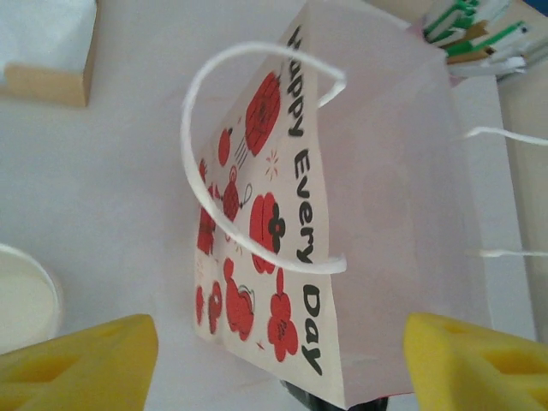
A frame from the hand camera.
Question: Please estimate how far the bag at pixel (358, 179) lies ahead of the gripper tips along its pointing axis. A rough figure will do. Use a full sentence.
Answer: In the gripper's forward direction, the gap from the tips to the bag at pixel (358, 179) measures 19 cm.

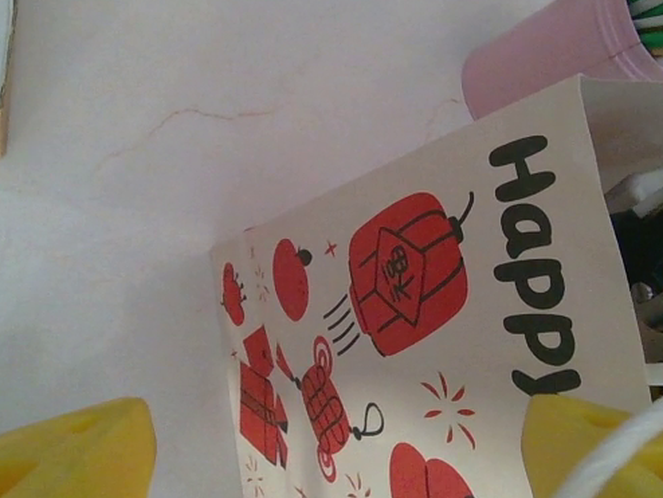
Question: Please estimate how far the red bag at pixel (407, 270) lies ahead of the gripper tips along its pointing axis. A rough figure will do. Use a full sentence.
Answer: In the gripper's forward direction, the gap from the tips to the red bag at pixel (407, 270) measures 8 cm.

